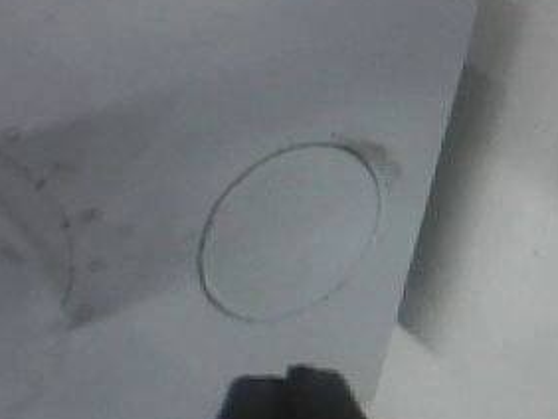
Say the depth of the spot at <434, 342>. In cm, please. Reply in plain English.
The spot at <434, 342> sits 20.6 cm from the camera.

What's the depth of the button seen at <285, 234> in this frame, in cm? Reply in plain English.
The z-distance from the camera to the button seen at <285, 234> is 16.3 cm.

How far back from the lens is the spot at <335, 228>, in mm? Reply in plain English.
Relative to the camera, the spot at <335, 228> sits at a depth of 167 mm.

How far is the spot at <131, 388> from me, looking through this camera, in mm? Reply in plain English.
From the lens, the spot at <131, 388> is about 164 mm away.

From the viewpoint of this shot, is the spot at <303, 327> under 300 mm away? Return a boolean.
true

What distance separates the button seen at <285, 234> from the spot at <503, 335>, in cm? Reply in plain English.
The segment joining the button seen at <285, 234> and the spot at <503, 335> has a length of 5.2 cm.

